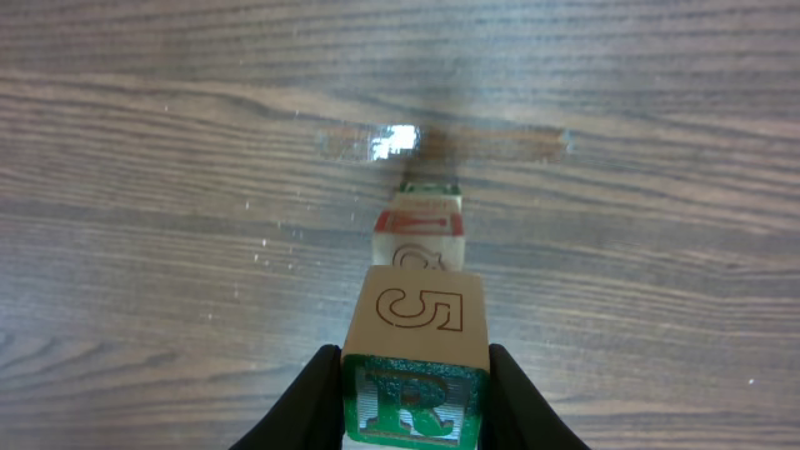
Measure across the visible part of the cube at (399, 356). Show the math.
True size ≈ 2.9 cm
Edges: (342, 352), (488, 364)
Size in the image = sqrt((488 - 342)^2 + (364 - 352)^2) = 146 px
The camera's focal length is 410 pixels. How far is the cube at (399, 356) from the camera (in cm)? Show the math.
Depth = focal length * true size / size in the image = 410 * 2.9 / 146 = 8.1 cm
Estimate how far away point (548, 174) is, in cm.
20.8
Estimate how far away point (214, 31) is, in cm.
20.1
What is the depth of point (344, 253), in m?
0.229
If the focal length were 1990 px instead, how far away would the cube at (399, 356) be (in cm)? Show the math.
Depth = focal length * true size / size in the image = 1990 * 2.9 / 146 = 39.5 cm
